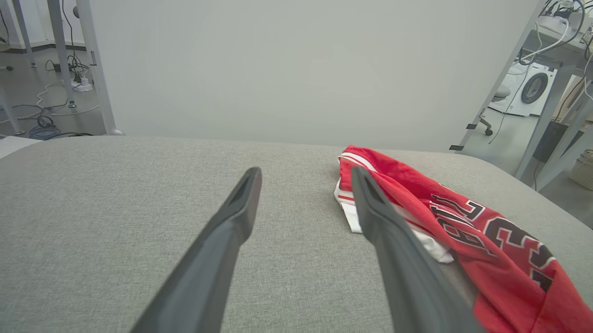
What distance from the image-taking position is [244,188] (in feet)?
0.295

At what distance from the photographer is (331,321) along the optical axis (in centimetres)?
20.0

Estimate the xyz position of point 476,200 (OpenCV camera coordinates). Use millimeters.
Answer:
(336, 79, 408)

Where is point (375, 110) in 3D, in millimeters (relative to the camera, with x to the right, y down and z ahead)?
(260, -156, 733)

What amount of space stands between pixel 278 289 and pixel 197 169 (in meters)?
0.218

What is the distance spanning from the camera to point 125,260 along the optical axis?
0.211m

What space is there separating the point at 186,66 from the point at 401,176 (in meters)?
0.574

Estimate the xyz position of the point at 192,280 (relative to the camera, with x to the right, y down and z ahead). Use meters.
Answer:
(-0.027, 0.031, 0.057)

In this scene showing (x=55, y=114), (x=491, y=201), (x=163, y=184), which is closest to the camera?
(x=163, y=184)

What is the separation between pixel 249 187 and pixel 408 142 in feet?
2.802

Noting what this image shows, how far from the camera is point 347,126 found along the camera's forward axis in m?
0.750

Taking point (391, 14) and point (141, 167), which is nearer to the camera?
point (141, 167)

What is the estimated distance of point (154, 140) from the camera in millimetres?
414

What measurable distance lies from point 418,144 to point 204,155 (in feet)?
2.500

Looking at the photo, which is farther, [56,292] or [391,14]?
[391,14]

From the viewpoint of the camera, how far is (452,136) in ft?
2.762

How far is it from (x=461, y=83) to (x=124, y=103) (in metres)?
1.028

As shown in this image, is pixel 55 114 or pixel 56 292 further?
pixel 55 114

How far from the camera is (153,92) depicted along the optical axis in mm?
605

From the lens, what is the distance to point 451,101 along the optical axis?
0.757 m

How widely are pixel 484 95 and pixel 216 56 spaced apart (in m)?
0.883

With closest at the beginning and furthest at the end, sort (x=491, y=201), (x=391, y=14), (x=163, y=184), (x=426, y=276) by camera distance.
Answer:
1. (x=426, y=276)
2. (x=163, y=184)
3. (x=491, y=201)
4. (x=391, y=14)

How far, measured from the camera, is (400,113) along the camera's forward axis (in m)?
0.754
